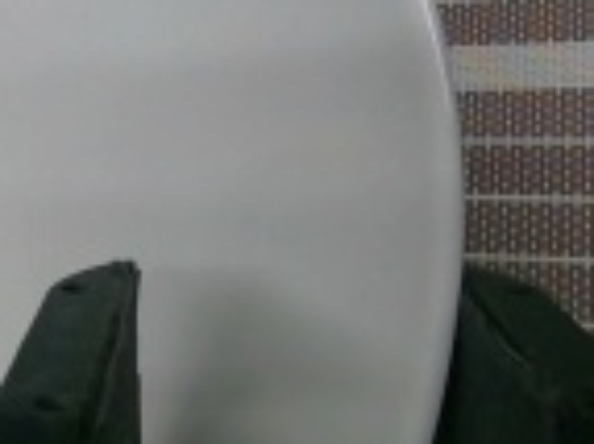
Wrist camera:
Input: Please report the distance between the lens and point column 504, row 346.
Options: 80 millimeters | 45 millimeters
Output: 80 millimeters
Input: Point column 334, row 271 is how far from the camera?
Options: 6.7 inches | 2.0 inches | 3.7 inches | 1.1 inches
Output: 3.7 inches
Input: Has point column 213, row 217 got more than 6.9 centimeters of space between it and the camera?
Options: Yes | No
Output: Yes
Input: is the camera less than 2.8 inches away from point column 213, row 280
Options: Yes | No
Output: No
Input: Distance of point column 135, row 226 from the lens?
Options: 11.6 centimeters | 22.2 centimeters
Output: 11.6 centimeters
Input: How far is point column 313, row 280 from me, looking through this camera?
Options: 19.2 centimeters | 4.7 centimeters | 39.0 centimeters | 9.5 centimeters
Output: 9.5 centimeters
